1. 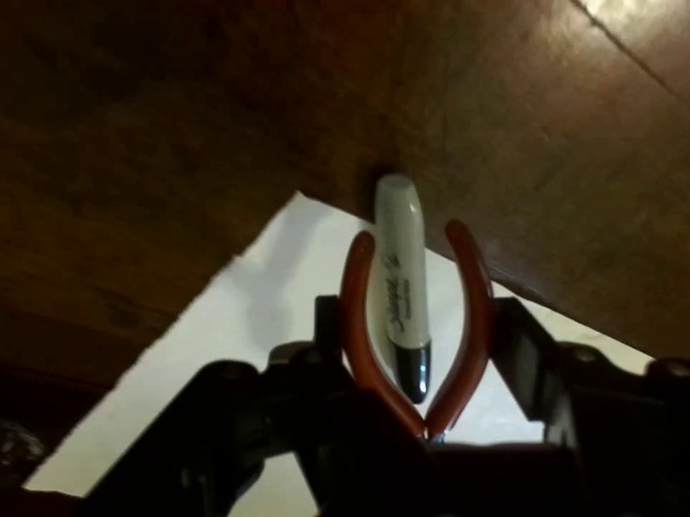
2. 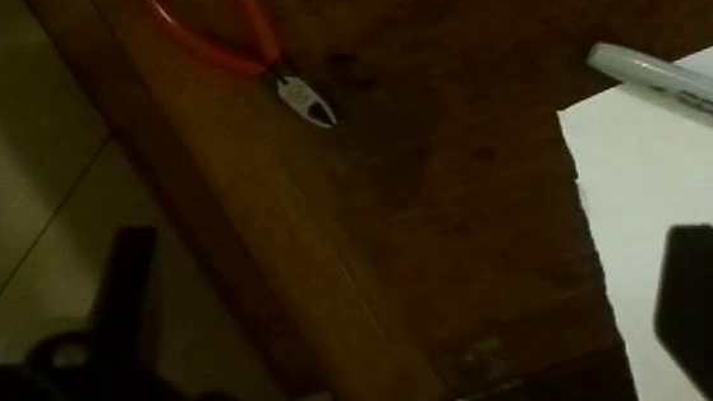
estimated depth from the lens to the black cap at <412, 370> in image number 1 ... 0.254m.
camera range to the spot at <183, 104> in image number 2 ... 0.491m.
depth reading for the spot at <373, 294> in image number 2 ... 0.537m.
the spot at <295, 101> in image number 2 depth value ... 0.475m.
